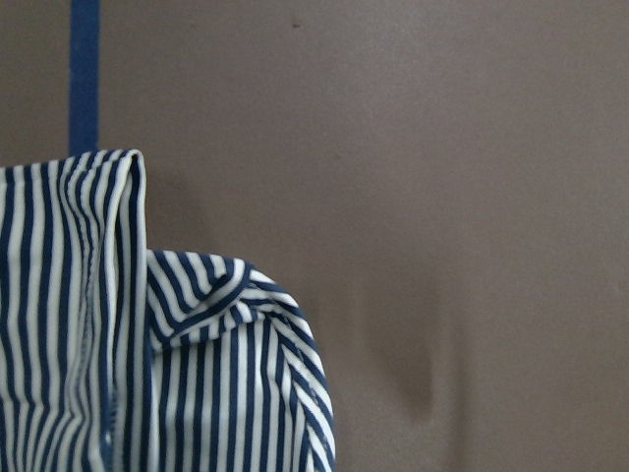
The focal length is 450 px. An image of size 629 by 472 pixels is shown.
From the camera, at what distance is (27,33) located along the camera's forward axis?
0.512 ft

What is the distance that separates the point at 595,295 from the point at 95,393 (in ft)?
0.62

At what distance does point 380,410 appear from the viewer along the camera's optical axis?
0.17 metres

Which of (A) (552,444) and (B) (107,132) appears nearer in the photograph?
(B) (107,132)

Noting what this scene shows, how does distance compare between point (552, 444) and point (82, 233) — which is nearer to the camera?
point (82, 233)

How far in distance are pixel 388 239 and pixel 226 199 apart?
62 millimetres

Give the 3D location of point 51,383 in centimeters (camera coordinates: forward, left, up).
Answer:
(15.2, 8.8, -5.0)

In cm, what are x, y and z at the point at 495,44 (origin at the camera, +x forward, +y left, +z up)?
(17.8, -7.0, 7.4)

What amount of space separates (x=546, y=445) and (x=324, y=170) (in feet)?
0.46

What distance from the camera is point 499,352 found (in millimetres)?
177

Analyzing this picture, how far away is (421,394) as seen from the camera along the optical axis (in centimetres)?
17.4

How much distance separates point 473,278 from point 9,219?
165 mm

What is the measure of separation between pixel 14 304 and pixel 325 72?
134 mm

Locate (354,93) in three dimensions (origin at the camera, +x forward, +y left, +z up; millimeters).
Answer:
(170, -14, 53)

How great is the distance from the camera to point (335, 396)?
17.0 centimetres

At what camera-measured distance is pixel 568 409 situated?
0.594 feet

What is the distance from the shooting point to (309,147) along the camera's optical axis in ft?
0.55

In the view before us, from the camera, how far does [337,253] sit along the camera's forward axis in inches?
6.67

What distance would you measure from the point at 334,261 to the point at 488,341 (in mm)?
69

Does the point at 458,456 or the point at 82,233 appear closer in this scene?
the point at 82,233

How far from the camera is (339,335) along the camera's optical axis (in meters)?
0.17
